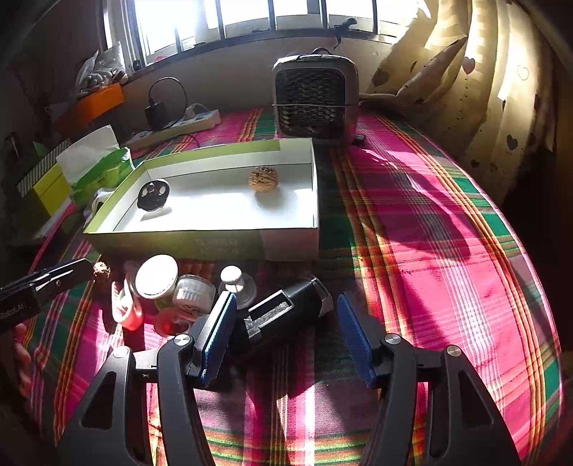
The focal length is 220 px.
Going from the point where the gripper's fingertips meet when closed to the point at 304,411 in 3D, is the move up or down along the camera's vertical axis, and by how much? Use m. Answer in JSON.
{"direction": "down", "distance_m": 0.058}

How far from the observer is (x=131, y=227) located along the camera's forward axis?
0.692 feet

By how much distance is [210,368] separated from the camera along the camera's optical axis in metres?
0.069

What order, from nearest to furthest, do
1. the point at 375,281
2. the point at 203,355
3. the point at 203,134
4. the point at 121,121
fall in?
the point at 203,355 < the point at 375,281 < the point at 203,134 < the point at 121,121

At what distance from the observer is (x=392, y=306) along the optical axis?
0.432ft

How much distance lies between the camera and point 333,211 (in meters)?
0.197

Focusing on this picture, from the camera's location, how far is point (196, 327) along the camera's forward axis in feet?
0.273

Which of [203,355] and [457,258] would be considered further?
[457,258]

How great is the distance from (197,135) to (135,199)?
216 mm

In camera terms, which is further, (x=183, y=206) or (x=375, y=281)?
(x=183, y=206)

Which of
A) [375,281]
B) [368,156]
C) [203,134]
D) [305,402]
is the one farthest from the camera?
[203,134]

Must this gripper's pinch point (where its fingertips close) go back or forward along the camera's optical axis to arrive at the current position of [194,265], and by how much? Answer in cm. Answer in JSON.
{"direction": "forward", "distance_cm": 3.9}

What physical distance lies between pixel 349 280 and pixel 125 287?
0.172m

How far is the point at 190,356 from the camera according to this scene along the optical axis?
6.9cm

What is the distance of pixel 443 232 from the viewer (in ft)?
0.552

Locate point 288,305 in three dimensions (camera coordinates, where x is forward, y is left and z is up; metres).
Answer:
(0.120, -0.002, -0.036)

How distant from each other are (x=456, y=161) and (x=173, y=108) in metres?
0.715

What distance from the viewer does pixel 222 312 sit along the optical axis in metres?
0.096

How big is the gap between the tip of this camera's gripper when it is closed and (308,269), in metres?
0.036

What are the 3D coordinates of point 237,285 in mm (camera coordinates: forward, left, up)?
(132, 29, -27)

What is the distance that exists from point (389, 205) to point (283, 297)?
14.4 centimetres

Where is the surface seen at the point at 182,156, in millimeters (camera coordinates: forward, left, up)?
(252, 133, 110)

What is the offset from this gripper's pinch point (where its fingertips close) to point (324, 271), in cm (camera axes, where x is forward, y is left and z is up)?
(2.7, -2.7, 1.4)

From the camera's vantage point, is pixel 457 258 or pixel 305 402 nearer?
pixel 305 402

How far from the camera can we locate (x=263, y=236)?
0.143 metres

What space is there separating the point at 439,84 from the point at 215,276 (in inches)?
22.66

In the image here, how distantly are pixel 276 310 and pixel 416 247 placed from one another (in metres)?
0.126
